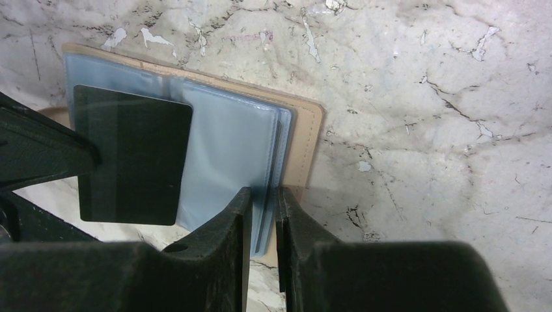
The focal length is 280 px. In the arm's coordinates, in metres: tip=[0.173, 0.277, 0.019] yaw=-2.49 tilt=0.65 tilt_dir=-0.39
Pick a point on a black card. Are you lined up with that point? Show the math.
Black card: pixel (135, 126)
Going straight down, the gripper lands at: (265, 192)
Offset right in the picture ~ -0.068 m
Offset up in the picture ~ 0.033 m
Picture right, in the arm's axes = (cos(yaw), sin(yaw)) = (cos(-2.49), sin(-2.49)) = (-0.795, -0.606)
Picture up, in the arm's axes = (-sin(yaw), cos(yaw)) = (0.606, -0.795)
Move = offset right * picture right + offset up * picture up = -0.068 * (-0.795, -0.606) + 0.033 * (0.606, -0.795) = (0.074, 0.015) m
New position = tip + move = (0.173, 0.277) + (0.074, 0.015) = (0.247, 0.292) m
Distance to move = sqrt(0.074**2 + 0.015**2) = 0.076 m
Lined up (within 0.02 m)? 0.076 >= 0.02, so no
